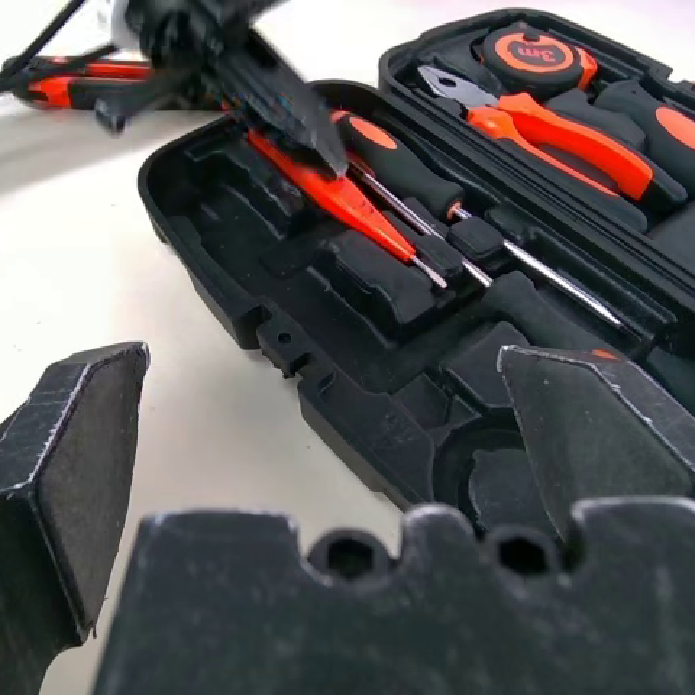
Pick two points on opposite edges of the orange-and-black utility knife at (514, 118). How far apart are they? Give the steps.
Real size: about 14.9 cm
Edge pixels: (419, 71), (684, 202)
Apparent size = sqrt((684 - 419)^2 + (202 - 71)^2) = 296 px
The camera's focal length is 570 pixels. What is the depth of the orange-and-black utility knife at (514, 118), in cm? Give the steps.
Depth = focal length * real size / apparent size = 570 * 14.9 / 296 = 28.7 cm
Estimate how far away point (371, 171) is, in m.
0.273
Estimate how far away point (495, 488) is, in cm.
18.4
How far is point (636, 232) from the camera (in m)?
0.236
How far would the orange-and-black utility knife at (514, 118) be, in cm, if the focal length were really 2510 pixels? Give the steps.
Depth = focal length * real size / apparent size = 2510 * 14.9 / 296 = 126.3 cm
